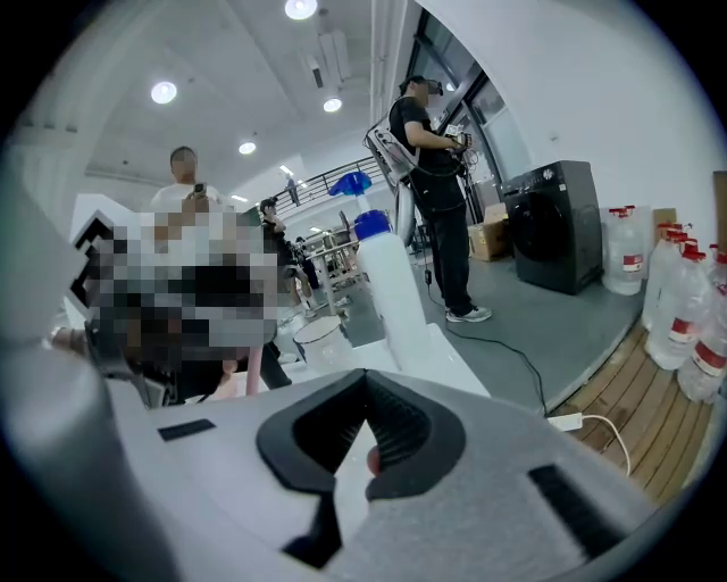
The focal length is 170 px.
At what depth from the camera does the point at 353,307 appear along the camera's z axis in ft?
6.842

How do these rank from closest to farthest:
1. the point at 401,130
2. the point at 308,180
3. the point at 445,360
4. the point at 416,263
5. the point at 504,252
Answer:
the point at 445,360 → the point at 401,130 → the point at 504,252 → the point at 416,263 → the point at 308,180

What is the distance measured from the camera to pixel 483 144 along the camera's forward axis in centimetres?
188.5

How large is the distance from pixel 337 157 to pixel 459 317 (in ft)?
20.957

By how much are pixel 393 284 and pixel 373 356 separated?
167mm

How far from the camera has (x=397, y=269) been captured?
6.36 inches

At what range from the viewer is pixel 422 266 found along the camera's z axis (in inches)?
114.40

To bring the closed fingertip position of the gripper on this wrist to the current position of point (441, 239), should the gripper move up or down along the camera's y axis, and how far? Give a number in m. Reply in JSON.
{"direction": "up", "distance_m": 0.325}

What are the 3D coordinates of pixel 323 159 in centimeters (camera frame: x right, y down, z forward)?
(-153.6, -443.6, 510.4)

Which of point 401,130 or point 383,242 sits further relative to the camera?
point 401,130

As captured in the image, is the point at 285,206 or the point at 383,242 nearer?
the point at 383,242

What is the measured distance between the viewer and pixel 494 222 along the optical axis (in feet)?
5.734

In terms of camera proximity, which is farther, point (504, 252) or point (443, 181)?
point (504, 252)

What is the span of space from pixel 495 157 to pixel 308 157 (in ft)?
19.015

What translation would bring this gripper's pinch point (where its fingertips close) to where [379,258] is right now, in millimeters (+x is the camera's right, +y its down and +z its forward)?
(19, -79, 52)

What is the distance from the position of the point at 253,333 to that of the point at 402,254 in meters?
0.151

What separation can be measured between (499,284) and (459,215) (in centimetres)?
87.0

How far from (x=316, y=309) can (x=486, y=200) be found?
3439mm

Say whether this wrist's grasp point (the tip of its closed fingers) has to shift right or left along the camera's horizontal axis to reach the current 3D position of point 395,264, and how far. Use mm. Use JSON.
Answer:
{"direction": "right", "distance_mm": 35}

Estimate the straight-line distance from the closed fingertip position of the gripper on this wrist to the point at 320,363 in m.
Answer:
0.129

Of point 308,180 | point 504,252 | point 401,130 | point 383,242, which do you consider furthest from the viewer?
point 308,180

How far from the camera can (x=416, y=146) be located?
759 millimetres

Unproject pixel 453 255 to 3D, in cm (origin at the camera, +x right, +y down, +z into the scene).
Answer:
(49.8, -17.7, 91.1)

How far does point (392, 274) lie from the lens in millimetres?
161

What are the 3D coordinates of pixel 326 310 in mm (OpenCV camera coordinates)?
(-552, 341, 2288)

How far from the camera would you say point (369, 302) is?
204.9 centimetres

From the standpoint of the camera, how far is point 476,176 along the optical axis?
8.064 feet
